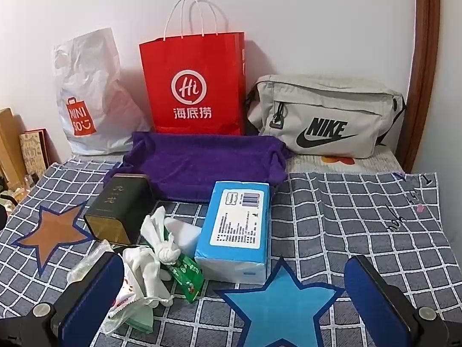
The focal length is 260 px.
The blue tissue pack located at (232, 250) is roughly 9.1 cm across.
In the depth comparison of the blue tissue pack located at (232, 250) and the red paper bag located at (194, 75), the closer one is the blue tissue pack.
